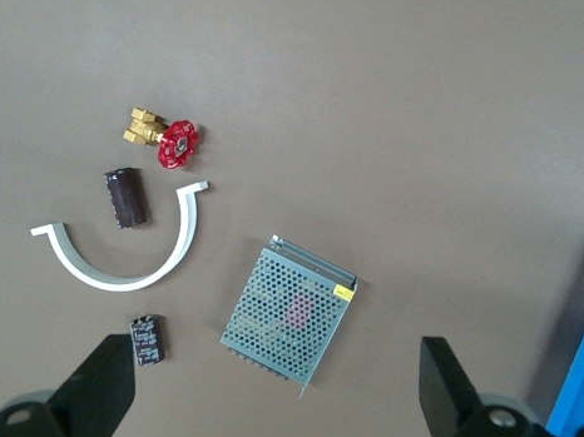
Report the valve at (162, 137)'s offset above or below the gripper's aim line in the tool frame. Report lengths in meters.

It's 0.076 meters up in the gripper's frame.

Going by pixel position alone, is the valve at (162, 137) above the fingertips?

Yes.

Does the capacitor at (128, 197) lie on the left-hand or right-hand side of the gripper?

Left!

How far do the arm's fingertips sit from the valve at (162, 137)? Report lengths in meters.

roughly 0.348 meters

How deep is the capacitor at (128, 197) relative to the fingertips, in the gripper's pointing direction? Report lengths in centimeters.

34.1 centimeters ahead.

